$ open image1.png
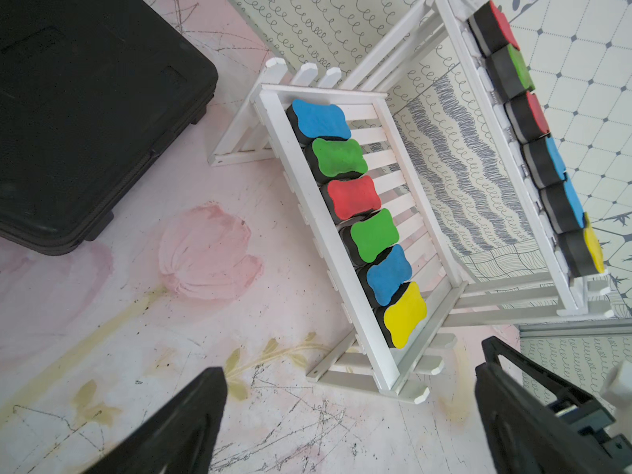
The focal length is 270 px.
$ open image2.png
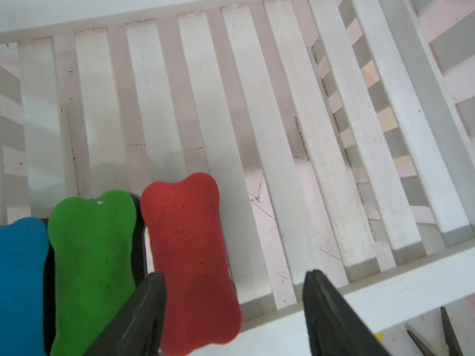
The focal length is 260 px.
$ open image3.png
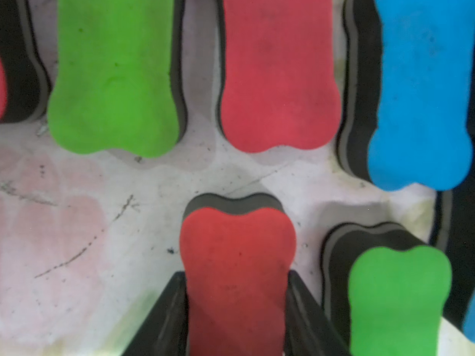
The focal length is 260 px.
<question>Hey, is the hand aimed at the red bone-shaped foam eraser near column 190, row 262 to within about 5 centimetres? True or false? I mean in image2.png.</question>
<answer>True.</answer>
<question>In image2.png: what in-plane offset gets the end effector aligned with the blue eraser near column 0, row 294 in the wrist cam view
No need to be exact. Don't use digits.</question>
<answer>Ten centimetres left / one centimetre down.</answer>
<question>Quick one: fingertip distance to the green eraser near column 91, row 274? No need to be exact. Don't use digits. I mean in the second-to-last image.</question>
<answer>Six centimetres.</answer>
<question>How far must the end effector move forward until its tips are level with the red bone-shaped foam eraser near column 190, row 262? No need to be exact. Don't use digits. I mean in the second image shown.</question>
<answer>Two centimetres.</answer>
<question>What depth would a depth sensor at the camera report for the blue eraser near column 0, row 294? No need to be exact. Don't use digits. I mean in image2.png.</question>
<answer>Eleven centimetres.</answer>
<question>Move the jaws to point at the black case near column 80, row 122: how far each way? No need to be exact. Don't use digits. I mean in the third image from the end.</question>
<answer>Twenty-one centimetres left / six centimetres up.</answer>
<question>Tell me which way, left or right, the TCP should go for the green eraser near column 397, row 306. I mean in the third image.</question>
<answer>Right.</answer>
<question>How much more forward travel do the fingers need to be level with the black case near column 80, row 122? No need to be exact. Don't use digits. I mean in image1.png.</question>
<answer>Sixteen centimetres.</answer>
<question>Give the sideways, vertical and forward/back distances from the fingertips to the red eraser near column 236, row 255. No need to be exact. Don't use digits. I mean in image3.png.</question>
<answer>Zero centimetres right / two centimetres up / zero centimetres back.</answer>
